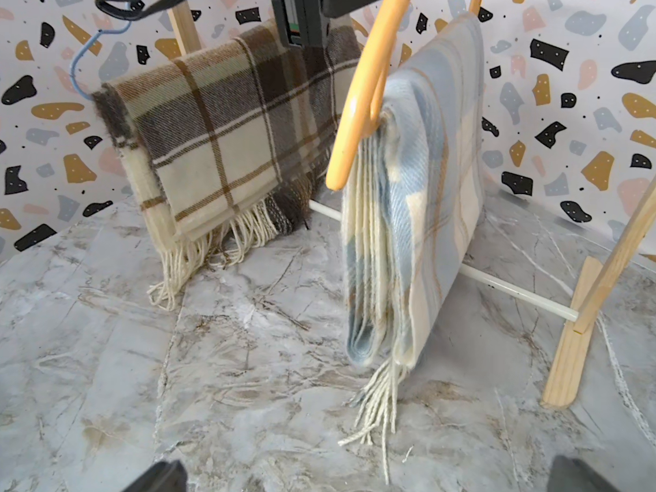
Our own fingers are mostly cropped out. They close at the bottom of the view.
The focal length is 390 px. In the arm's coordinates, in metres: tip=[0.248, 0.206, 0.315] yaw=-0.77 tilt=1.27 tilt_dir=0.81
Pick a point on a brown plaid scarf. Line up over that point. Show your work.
Brown plaid scarf: at (220, 130)
Spot straight below the gripper: below the picture
Error right in the picture: about -0.186 m
Error up in the picture: about 0.394 m
Picture right, in the arm's axes = (cos(yaw), sin(yaw)) = (cos(-0.77), sin(-0.77)) = (0.718, -0.696)
Picture up, in the arm's axes = (-sin(yaw), cos(yaw)) = (0.696, 0.718)
Move = error right * picture right + error up * picture up = -0.186 * (0.718, -0.696) + 0.394 * (0.696, 0.718) = (0.141, 0.412) m
Target = tip + move = (0.248, 0.206) + (0.141, 0.412) = (0.389, 0.618) m
Length of the move = sqrt(0.141^2 + 0.412^2) = 0.435 m
Lined up before moving (within 0.02 m)? 0.435 >= 0.02, so no
